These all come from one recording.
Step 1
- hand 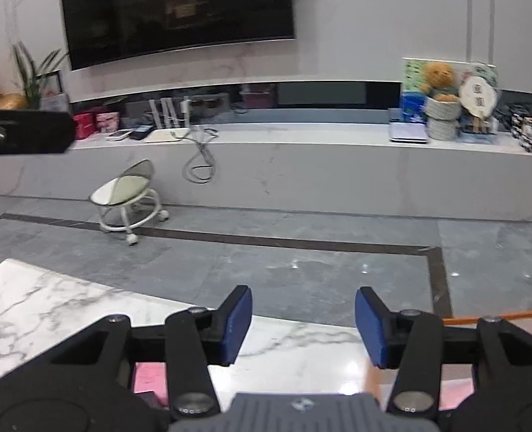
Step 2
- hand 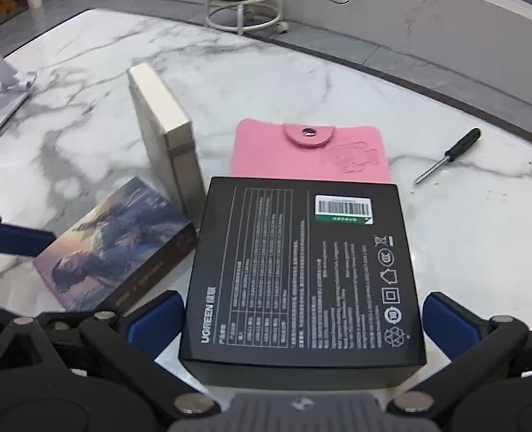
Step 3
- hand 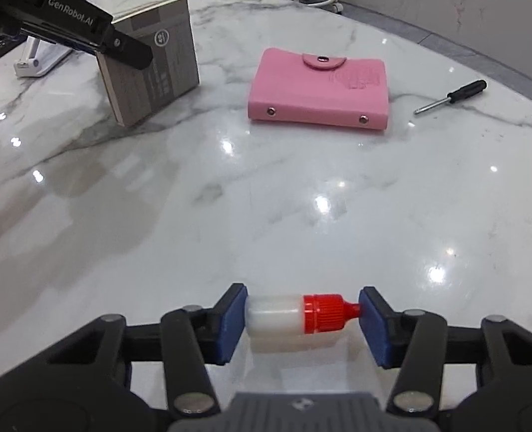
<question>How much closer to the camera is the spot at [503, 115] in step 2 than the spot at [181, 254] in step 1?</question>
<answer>0.40 m</answer>
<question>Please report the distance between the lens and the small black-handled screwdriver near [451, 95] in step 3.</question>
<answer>~0.27 m</answer>
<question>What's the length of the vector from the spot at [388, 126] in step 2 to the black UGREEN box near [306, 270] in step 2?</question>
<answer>~0.18 m</answer>
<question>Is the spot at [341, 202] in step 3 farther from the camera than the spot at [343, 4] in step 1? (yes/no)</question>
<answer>no</answer>
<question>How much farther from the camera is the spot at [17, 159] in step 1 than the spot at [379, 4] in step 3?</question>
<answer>0.68 m</answer>
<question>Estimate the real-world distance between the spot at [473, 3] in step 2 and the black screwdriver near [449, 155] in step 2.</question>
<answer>~1.04 m</answer>
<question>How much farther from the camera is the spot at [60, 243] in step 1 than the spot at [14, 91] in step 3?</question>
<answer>1.19 m</answer>
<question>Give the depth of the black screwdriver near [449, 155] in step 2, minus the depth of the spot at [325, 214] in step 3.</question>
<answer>0.04 m</answer>
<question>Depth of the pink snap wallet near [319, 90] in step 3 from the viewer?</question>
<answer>~0.26 m</answer>
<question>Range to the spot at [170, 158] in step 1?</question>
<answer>~1.58 m</answer>
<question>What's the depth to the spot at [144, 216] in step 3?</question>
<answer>~0.23 m</answer>
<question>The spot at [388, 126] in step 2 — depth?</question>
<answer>~0.29 m</answer>
